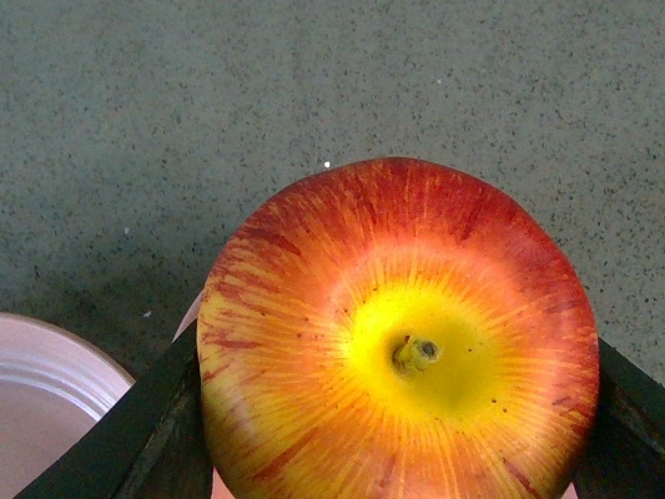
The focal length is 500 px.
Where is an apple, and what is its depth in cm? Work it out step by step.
Location: (397, 339)
Edge pixels: (197, 332), (595, 332)
Size in pixels = 595 - 197 = 398 px
Real size ≈ 6.3 cm
Distance from the camera = focal length · real size / size in pixels = 500 · 6.3 / 398 = 7.9 cm
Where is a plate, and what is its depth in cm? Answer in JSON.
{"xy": [20, 388], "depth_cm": 19.1}
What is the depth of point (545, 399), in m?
0.072
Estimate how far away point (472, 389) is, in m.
0.074
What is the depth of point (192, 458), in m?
0.078
